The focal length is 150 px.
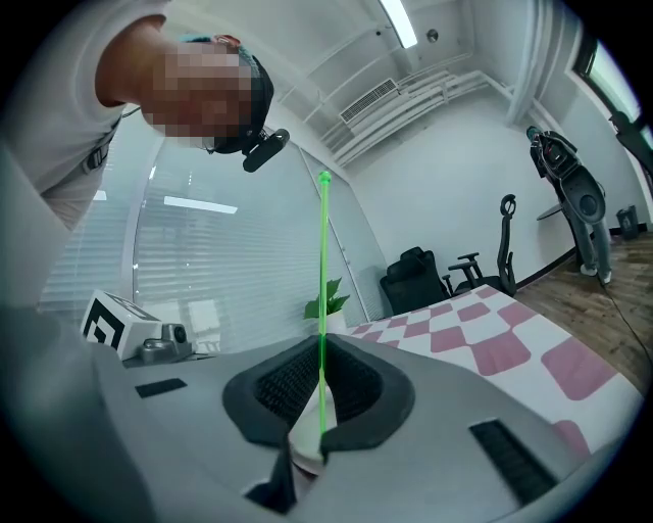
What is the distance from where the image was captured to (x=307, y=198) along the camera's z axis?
106.6cm

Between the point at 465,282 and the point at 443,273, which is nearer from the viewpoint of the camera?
the point at 465,282

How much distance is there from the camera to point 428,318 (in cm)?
35.8

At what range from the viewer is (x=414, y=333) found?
1.027ft

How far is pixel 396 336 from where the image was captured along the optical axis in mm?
346

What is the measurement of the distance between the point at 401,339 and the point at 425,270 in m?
1.103

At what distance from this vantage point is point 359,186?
240.2 cm

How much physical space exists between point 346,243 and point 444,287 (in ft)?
4.296

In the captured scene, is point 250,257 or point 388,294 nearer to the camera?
point 250,257

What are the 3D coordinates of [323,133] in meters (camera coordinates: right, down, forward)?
(-0.024, -2.147, 2.215)

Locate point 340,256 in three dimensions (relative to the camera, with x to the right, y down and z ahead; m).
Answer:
(0.104, -0.013, 1.069)

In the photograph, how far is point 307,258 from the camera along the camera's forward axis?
80.0cm

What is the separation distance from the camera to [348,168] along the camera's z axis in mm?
2519

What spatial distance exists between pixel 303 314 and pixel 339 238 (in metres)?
0.697

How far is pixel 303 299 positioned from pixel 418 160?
2.473m

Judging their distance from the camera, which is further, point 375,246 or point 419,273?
point 375,246

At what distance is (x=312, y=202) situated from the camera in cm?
110.2

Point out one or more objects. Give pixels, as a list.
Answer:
- stick [324,286]
- cup [303,445]
